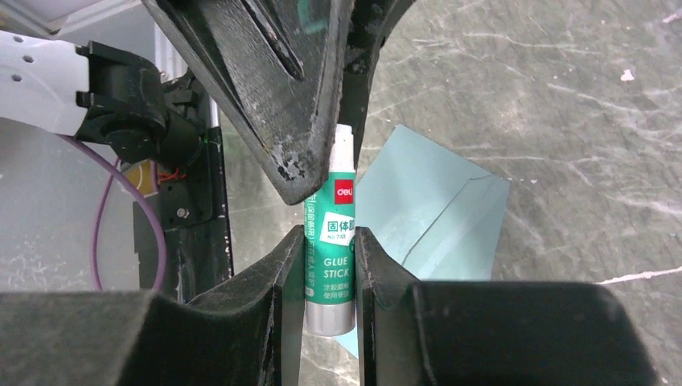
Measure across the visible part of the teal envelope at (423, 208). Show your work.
Actual size ≈ 14.7 cm
Edges: (363, 176), (495, 247)
Size in the image = √((495 - 363)² + (247 - 176)²) = 150 px
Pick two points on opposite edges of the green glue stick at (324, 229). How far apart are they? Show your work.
Actual size ≈ 1.8 cm
Edges: (304, 229), (354, 229)
Size in the image = 354 - 304 = 50 px
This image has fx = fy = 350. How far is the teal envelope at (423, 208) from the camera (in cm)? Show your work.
Distance from the camera = focal length · actual size / size in the image = 350 · 14.7 / 150 = 34.3 cm
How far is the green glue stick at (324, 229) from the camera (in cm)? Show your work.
Distance from the camera = focal length · actual size / size in the image = 350 · 1.8 / 50 = 12.6 cm
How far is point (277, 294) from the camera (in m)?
0.082
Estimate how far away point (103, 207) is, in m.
0.446
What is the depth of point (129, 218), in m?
0.433
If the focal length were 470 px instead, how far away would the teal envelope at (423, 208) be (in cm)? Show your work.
Distance from the camera = focal length · actual size / size in the image = 470 · 14.7 / 150 = 46.1 cm
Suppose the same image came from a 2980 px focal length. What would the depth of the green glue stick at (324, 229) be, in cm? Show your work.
Distance from the camera = focal length · actual size / size in the image = 2980 · 1.8 / 50 = 107.3 cm
